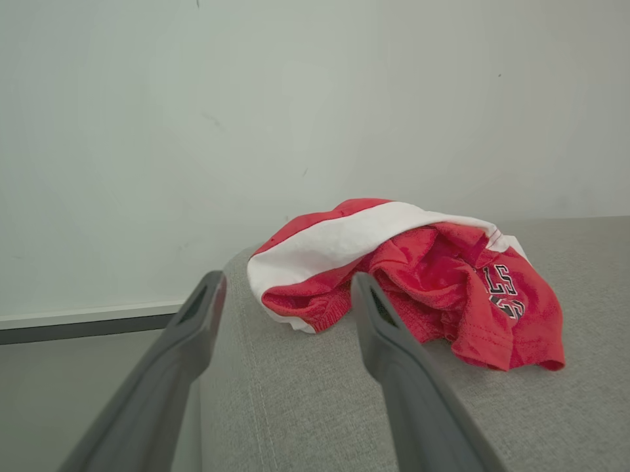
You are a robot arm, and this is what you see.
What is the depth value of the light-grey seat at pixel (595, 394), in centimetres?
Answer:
About 18.5 centimetres.
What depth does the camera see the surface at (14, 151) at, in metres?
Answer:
About 0.444 metres.
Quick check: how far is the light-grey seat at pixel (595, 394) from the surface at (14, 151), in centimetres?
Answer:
About 70.4 centimetres.
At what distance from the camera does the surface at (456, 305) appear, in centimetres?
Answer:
About 19.7 centimetres.
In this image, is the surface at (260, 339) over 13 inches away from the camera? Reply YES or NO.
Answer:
NO.
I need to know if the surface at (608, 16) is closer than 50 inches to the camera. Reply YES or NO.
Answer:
YES.
